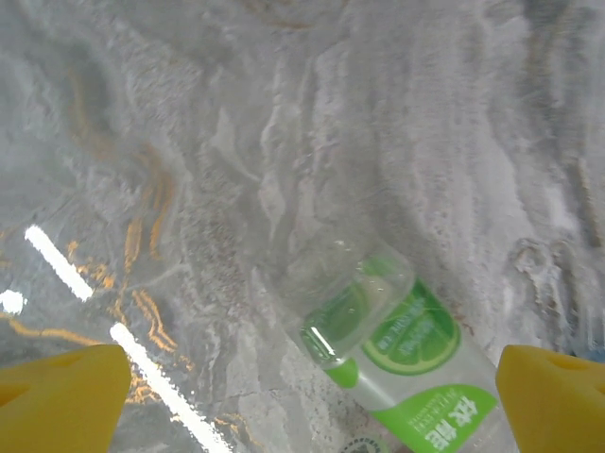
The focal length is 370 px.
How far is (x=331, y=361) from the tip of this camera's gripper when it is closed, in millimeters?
56

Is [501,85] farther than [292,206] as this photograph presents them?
Yes

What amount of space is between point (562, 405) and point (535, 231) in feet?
0.61

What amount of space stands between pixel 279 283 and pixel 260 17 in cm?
12.9

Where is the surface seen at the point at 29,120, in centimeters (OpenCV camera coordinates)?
(-11.7, -4.5, 15.4)

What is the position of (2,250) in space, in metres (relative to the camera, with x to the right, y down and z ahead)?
(-0.131, 0.010, 0.158)

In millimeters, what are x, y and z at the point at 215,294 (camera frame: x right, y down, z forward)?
(-45, 34, 183)

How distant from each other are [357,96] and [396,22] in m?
0.04

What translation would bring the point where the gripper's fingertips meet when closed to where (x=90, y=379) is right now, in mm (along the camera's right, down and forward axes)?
(-48, -2, -14)

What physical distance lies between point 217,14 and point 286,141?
0.211 ft

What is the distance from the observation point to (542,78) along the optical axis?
0.705 ft

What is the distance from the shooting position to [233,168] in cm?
17.8

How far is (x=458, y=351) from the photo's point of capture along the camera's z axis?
0.513 feet

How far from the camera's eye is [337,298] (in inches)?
6.17

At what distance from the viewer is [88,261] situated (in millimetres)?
167

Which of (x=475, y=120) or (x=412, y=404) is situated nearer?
(x=412, y=404)

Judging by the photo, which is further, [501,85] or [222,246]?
[501,85]

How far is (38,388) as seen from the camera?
0.223 ft

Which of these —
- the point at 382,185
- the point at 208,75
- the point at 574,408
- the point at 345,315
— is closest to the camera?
the point at 574,408

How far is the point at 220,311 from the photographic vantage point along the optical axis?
0.607ft

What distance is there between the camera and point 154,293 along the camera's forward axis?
0.577 ft

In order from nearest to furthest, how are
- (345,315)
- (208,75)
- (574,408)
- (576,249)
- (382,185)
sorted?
(574,408), (345,315), (208,75), (382,185), (576,249)

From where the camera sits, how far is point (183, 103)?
0.17 metres

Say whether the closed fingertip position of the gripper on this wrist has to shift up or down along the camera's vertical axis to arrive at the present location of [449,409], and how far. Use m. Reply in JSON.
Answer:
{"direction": "down", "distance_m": 0.043}

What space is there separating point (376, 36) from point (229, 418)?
0.695 ft

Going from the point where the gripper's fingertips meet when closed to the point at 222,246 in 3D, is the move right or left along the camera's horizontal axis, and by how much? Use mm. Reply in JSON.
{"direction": "left", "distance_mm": 43}

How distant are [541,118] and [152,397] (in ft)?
0.87
